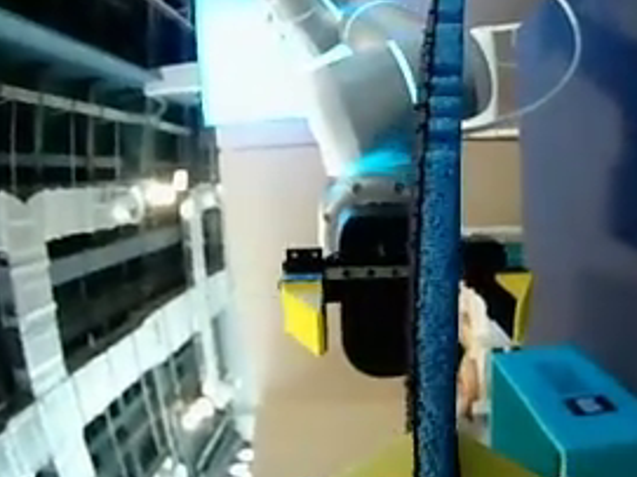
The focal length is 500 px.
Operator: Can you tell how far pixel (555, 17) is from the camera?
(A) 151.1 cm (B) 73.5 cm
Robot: (B)
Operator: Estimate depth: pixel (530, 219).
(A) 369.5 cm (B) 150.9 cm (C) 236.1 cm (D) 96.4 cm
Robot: (D)
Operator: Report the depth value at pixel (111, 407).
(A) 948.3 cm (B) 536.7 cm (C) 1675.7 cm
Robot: (B)
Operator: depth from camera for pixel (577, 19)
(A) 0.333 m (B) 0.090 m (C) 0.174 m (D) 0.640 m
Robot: (D)
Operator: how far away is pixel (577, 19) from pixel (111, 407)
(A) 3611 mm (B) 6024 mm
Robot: (B)
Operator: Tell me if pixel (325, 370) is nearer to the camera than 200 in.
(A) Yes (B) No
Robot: (A)
